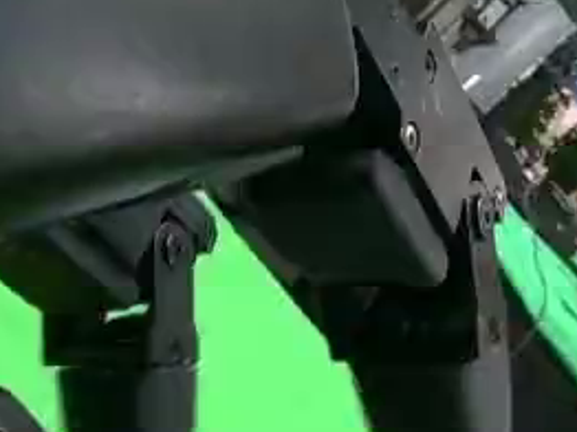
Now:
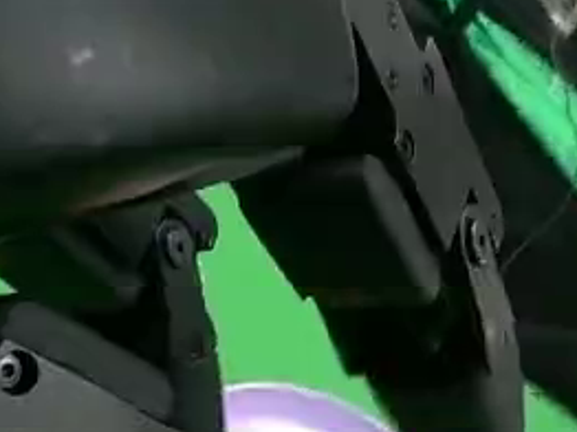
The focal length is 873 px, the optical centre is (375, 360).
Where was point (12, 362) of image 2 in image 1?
moved
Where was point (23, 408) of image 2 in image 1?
moved
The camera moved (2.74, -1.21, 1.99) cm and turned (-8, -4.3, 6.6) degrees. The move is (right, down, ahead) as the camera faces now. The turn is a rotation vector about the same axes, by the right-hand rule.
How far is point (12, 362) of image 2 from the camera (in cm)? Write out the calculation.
Match in image 1: it moved, so can't triangulate
Depth ≈ 10.5 cm
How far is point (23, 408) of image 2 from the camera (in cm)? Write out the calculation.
Match in image 1: it moved, so can't triangulate
Depth ≈ 10.4 cm
